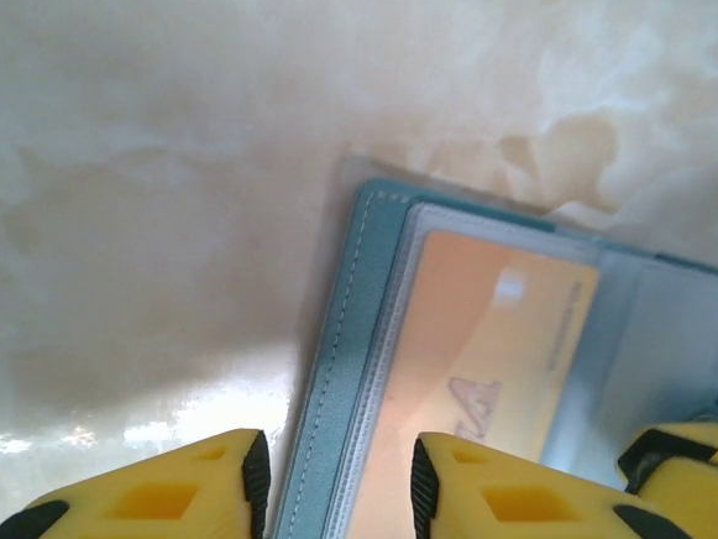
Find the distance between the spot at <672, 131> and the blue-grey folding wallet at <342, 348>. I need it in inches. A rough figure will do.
5
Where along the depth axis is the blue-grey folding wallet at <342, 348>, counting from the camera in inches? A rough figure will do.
4
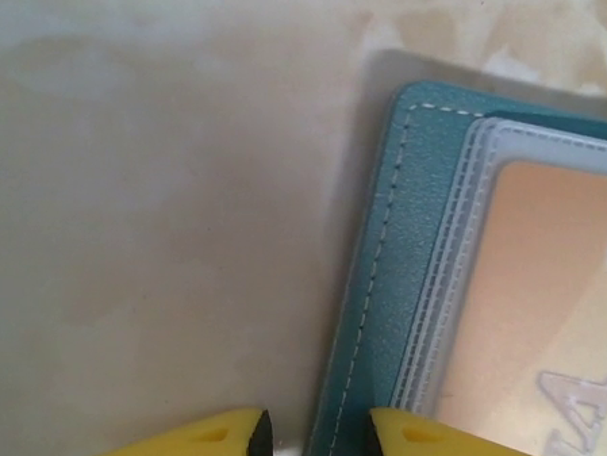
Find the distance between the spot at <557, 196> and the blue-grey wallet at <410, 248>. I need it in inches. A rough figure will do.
1
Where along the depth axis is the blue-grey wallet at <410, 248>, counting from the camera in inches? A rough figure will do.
3
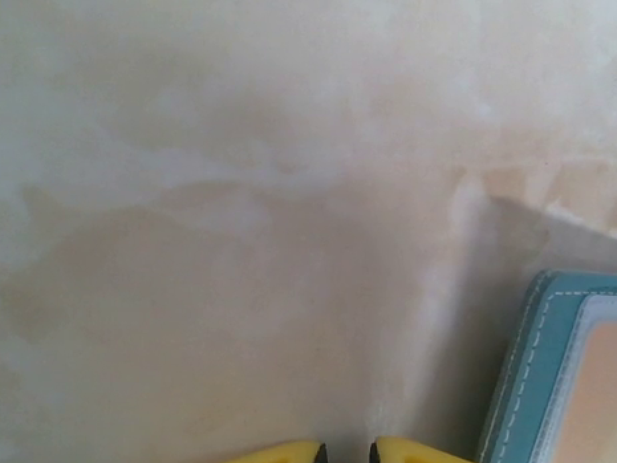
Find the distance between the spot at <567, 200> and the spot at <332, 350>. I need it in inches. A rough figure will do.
2
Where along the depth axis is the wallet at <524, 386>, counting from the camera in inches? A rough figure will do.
3
